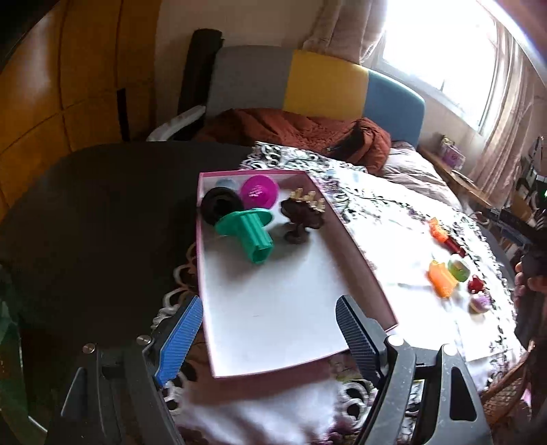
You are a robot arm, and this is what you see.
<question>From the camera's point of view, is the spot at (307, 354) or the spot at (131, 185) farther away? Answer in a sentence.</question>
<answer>The farther one is the spot at (131, 185).</answer>
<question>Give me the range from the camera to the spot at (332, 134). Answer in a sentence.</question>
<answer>I'd estimate 0.698 m.</answer>
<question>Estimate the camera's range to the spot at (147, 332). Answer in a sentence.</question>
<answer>It's about 0.173 m away.</answer>
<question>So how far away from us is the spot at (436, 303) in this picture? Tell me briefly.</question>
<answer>Estimated at 0.243 m.</answer>
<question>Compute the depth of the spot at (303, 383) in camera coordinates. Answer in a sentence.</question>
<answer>The depth is 0.161 m.</answer>
